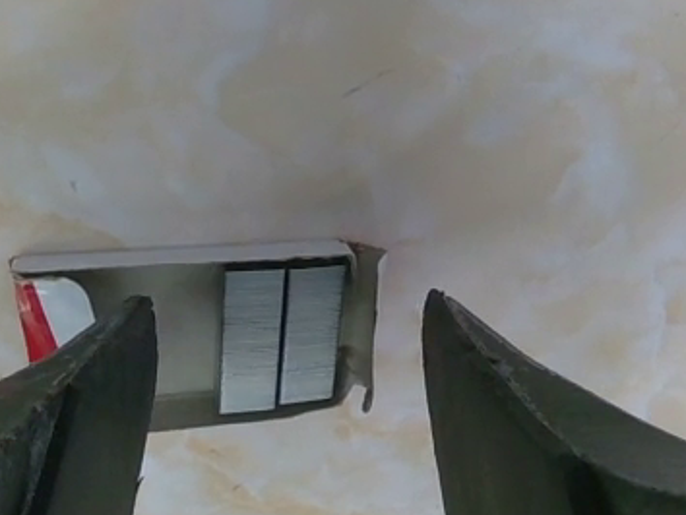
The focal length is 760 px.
| depth to point <617, 345> | 8 inches |
| the small grey inner tray @ <185, 324> distance to camera | 6 inches |
| straight-line distance the small grey inner tray @ <185, 324> to point <2, 134> | 2 inches |
